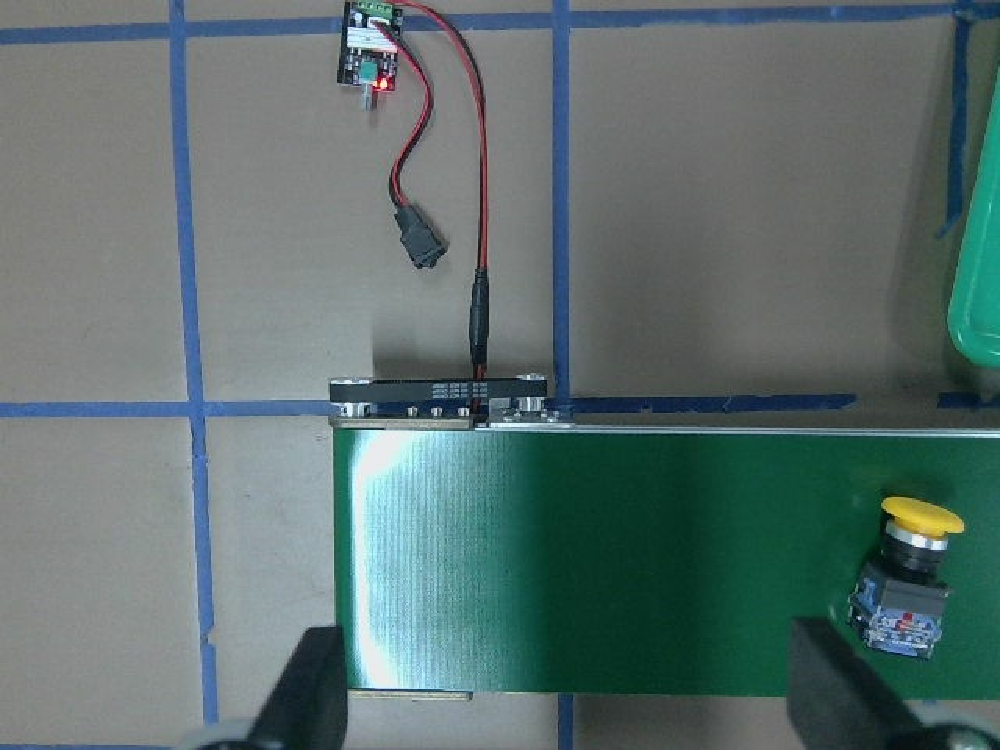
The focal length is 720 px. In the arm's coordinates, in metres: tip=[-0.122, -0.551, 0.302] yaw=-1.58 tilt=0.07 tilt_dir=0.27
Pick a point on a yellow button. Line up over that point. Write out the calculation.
Yellow button: pixel (917, 516)
Spot straight below the gripper: (539, 463)
Gap right in the image: about 0.196 m
Gap up in the image: about -0.029 m
Image right, in the arm's axes = (cos(yaw), sin(yaw)) = (cos(-1.58), sin(-1.58)) = (-0.009, -1.000)
Image up, in the arm's axes = (-sin(yaw), cos(yaw)) = (1.000, -0.009)
Move = gap right * image right + gap up * image up = 0.196 * (-0.009, -1.000) + (-0.029) * (1.000, -0.009) = (-0.031, -0.196) m
Target = tip + move = (-0.122, -0.551) + (-0.031, -0.196) = (-0.153, -0.747) m
Distance to move = sqrt((-0.031)^2 + (-0.196)^2) = 0.198 m
Lined up before the move (within 0.02 m)? 0.198 >= 0.02, so no
